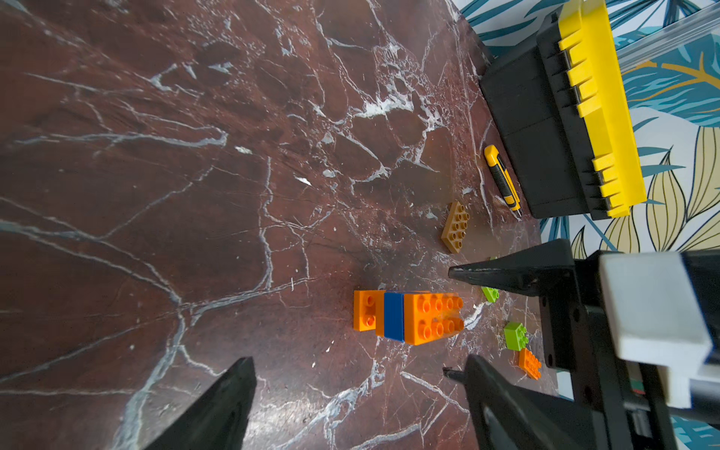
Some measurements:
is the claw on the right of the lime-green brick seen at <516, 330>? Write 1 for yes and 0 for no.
0
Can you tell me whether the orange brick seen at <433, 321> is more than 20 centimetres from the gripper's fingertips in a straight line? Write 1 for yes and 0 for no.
0
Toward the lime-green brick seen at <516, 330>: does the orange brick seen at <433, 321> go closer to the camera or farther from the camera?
farther
